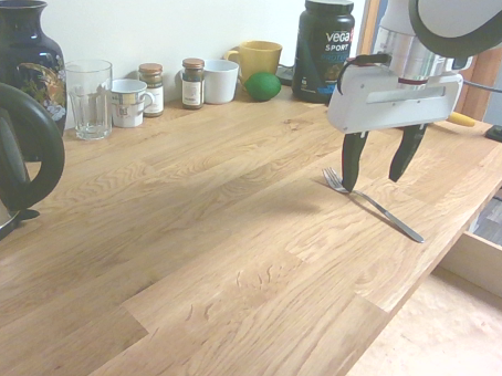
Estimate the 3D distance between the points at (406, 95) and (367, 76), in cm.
8.1
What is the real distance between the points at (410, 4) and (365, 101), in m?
0.14
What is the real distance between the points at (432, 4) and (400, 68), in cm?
13.9
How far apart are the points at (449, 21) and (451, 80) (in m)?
0.22
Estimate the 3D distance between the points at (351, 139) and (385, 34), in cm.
14.1
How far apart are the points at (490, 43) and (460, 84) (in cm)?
22.0
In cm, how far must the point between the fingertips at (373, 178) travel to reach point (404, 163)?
4.9
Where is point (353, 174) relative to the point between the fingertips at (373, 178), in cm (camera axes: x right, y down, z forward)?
-4.1, -1.0, -3.8
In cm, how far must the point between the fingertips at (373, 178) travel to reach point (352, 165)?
6.3
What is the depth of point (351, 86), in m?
0.52
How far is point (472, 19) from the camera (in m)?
0.37
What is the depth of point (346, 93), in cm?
52.0
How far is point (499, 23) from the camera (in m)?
0.36
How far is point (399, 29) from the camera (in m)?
0.51
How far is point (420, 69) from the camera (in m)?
0.51
